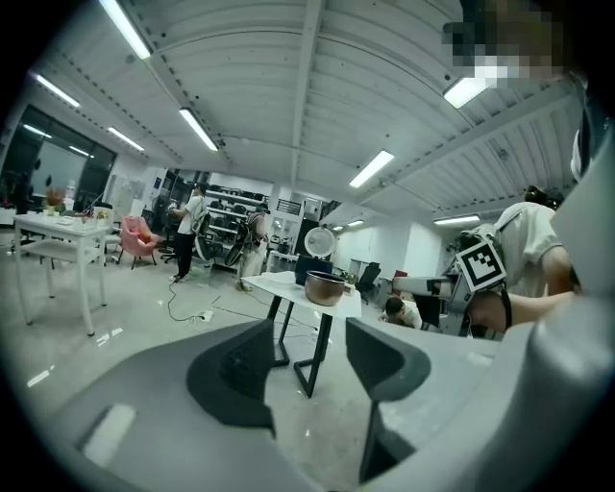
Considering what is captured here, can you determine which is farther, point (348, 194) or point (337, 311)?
point (348, 194)

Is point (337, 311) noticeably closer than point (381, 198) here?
Yes

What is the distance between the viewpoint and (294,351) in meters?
1.21

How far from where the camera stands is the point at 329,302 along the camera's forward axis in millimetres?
687

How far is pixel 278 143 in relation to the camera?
7.904ft

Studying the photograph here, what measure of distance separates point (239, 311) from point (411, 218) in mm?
4412

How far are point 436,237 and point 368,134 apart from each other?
12.250 ft

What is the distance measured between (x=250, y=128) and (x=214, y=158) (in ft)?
6.42

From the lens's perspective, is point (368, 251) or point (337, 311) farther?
point (368, 251)

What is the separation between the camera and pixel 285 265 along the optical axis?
4467 millimetres

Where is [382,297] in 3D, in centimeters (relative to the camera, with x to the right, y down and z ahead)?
(187.3, 125.9, 337.2)

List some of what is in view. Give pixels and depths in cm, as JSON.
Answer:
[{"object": "pot", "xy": [324, 287], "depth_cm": 67.7}]

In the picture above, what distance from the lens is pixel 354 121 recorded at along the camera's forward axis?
158.2cm

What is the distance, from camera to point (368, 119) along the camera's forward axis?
4.833 ft

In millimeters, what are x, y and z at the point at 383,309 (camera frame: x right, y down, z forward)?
(1739, 1447, 3030)

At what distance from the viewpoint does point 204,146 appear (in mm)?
2652

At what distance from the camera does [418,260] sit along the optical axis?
11.395 feet

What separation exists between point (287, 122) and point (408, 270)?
4.29 metres
